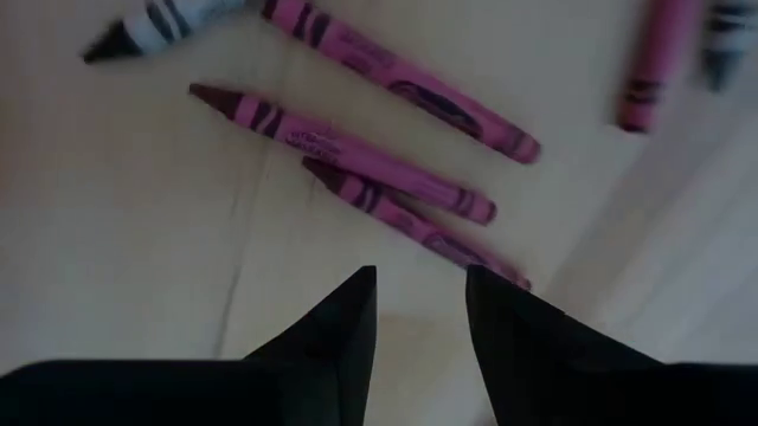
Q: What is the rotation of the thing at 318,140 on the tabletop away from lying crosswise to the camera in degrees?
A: 27
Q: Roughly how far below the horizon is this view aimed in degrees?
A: 61
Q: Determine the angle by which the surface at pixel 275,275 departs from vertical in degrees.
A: 90
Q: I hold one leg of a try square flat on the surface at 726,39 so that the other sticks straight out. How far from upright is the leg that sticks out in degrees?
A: 56
